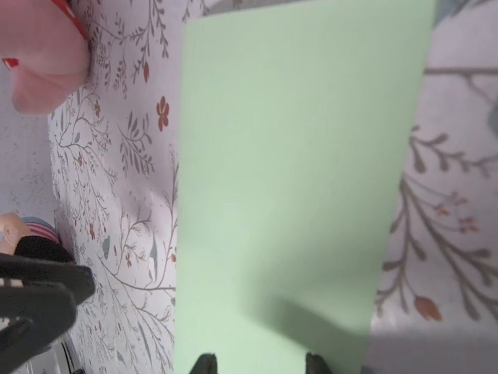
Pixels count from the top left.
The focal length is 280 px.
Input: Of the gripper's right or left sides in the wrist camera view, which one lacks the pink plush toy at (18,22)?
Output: right
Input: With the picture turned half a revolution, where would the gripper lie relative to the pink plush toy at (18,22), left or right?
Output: left
